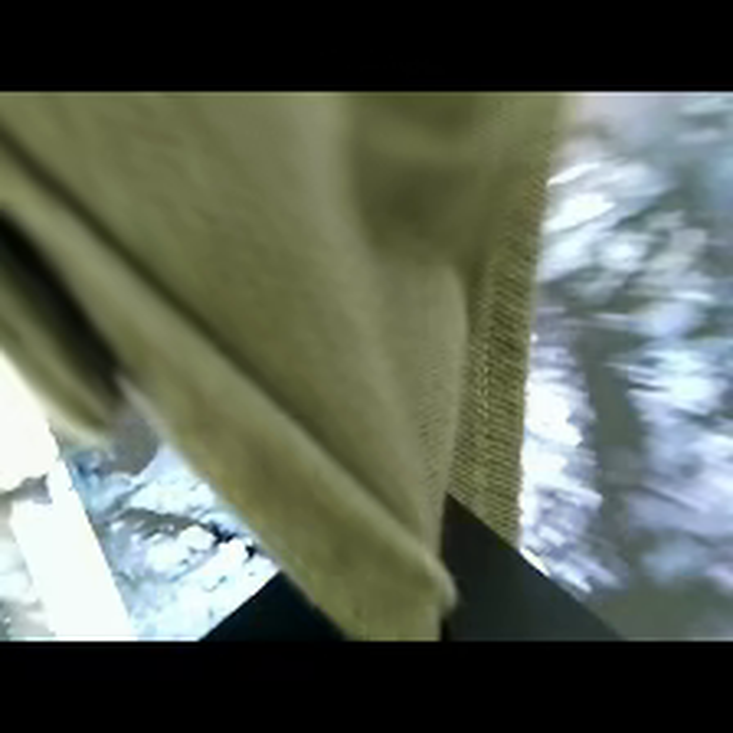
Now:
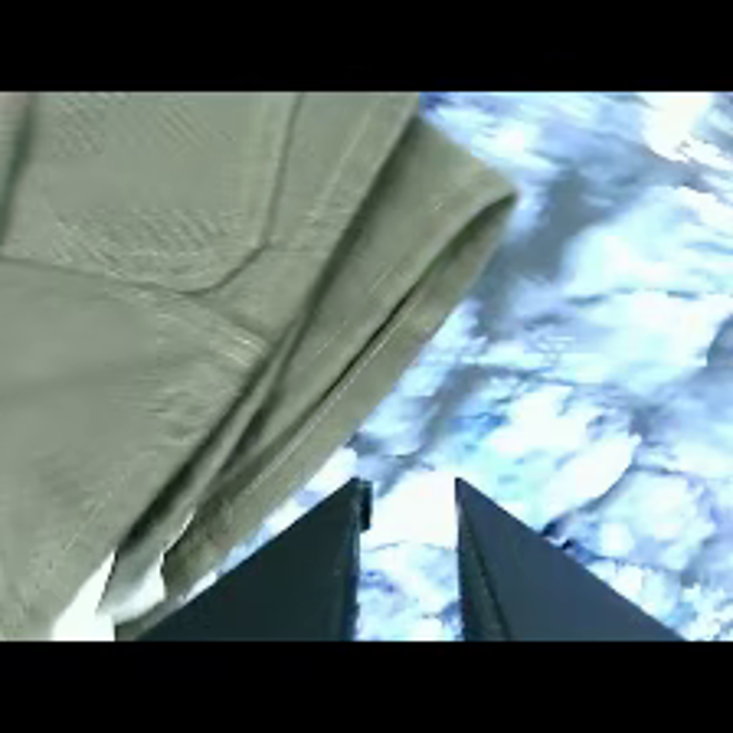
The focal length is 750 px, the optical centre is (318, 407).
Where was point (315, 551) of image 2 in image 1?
on the gripper
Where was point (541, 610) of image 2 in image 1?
on the gripper
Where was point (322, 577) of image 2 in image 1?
on the gripper
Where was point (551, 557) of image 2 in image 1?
on the gripper
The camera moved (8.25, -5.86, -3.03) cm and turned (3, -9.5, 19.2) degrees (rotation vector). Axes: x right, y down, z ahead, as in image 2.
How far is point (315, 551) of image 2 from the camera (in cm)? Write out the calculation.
Same point in image 1: it moves with the camera, so can't triangulate
Depth by eye ≈ 12.0 cm
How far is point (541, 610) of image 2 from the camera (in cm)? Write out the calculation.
Same point in image 1: it moves with the camera, so can't triangulate
Depth by eye ≈ 11.5 cm
